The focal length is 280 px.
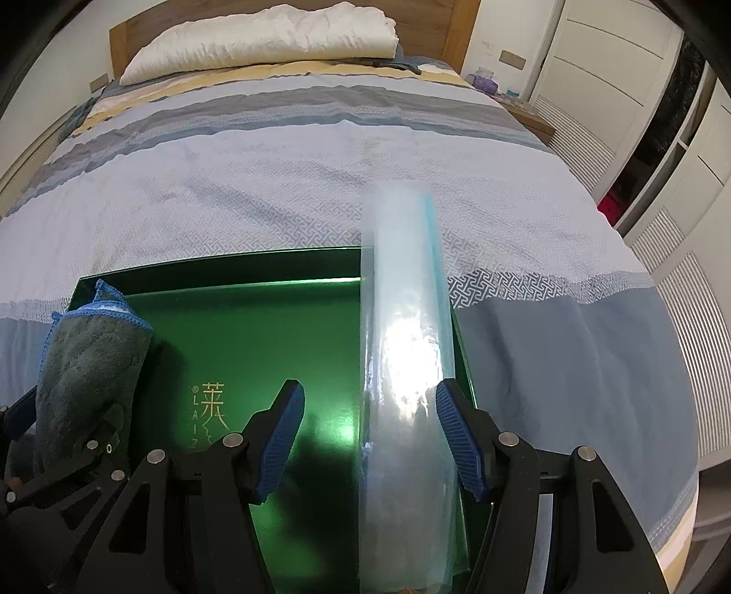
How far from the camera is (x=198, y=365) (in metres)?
0.178

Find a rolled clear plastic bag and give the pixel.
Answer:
(406, 343)

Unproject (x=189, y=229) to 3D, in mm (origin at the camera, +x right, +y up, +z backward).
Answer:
(-186, 84, -252)

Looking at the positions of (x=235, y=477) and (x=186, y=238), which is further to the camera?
(x=186, y=238)

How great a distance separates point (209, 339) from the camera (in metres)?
0.188

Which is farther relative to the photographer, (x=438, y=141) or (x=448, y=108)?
(x=448, y=108)

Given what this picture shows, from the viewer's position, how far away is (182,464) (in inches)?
2.53

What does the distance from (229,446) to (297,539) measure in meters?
0.121

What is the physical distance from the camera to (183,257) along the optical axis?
234 millimetres

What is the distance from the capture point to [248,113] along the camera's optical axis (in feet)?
1.347

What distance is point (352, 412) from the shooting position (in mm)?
175

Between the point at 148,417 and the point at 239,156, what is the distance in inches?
13.48

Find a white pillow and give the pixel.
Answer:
[265,41]

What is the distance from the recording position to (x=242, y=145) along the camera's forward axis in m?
0.345

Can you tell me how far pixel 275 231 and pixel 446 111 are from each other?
0.516 m

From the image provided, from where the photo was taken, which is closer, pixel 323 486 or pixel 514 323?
pixel 323 486

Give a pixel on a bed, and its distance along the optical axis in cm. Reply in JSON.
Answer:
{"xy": [273, 173], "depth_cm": 30.7}

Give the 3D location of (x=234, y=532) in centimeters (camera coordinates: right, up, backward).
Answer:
(-2.9, -5.0, -4.3)

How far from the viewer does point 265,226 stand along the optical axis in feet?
0.858

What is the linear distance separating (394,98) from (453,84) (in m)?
0.371
